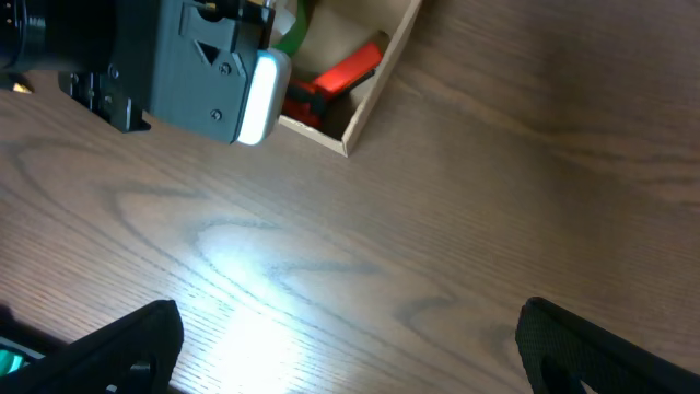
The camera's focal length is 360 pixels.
> Tell me how much farther the gripper must advance to line up with the small brown cardboard box at x=351, y=22. Round it. Don't use digits.
Thirty-three centimetres
> the move, not forward, that aims the claw at the small brown cardboard box at x=351, y=22? Round it. Don't use digits.
Right zero centimetres, up eight centimetres
